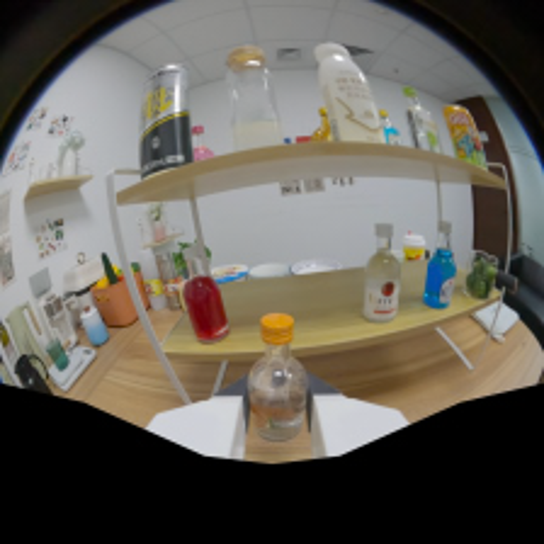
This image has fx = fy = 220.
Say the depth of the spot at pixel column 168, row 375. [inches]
8 inches

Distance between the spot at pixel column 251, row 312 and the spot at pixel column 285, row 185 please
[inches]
71 inches

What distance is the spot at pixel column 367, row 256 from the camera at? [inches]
80 inches

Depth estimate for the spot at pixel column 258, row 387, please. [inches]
4 inches

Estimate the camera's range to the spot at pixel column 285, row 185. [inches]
73 inches

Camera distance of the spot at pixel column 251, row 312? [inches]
10 inches

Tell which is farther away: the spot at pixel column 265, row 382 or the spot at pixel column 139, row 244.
the spot at pixel column 139, row 244

